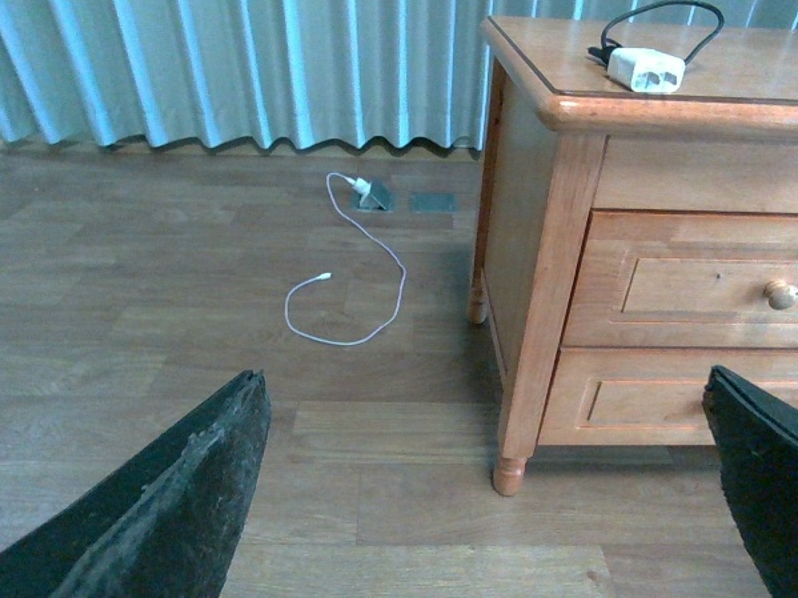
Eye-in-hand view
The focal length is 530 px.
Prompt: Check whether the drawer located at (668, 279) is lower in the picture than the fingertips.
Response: No.

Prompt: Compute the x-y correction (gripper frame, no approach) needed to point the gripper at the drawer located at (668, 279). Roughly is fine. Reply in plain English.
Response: The gripper should go 21 cm to the right and 17 cm down.

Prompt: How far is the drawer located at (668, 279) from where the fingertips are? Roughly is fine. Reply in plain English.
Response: It's 44 cm.

